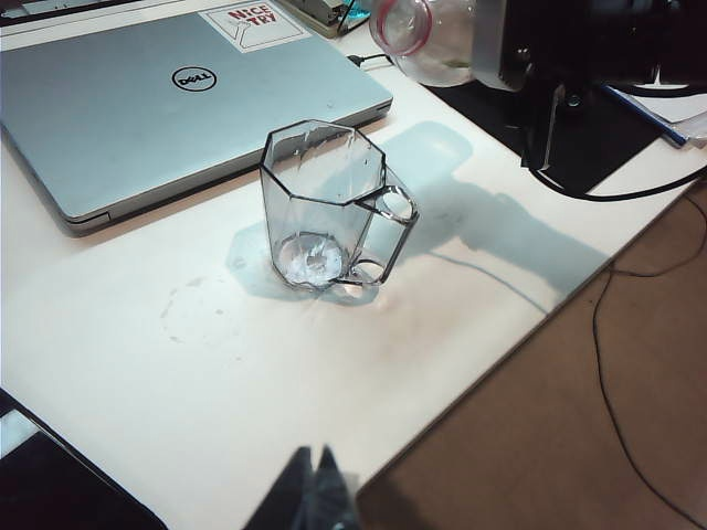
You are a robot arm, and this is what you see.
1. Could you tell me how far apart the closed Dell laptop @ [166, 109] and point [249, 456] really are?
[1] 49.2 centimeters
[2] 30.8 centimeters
2
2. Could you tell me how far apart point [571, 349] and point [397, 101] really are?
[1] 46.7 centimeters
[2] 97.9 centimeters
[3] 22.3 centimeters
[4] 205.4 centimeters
2
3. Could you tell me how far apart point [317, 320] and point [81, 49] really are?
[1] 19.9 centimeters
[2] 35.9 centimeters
2
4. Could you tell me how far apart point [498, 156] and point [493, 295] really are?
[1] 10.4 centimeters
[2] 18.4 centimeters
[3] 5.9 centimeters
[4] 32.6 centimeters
2
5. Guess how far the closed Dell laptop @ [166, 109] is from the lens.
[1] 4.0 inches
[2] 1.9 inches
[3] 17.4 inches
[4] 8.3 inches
3
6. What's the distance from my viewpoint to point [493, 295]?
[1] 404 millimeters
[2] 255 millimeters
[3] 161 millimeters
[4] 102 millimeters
1
